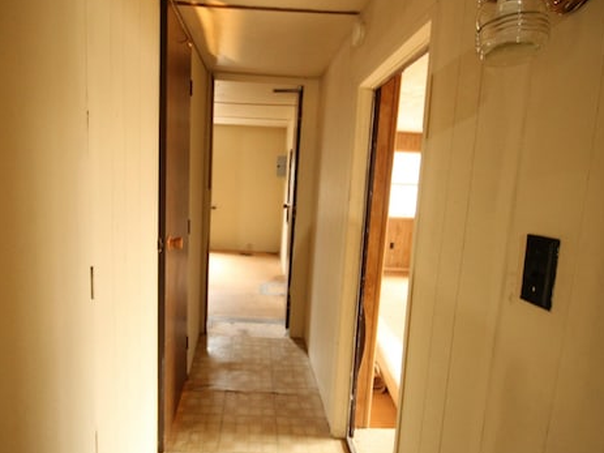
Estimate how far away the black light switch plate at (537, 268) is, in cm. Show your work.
Opposite edges: (544, 236), (534, 306)
Actual span ≈ 13.0 cm
Span in pixels = √((544 - 534)² + (306 - 236)²) = 71 px
Focal length ≈ 350 px
Distance from the camera = focal length × actual span / span in pixels = 350 × 13.0 / 71 = 64.1 cm
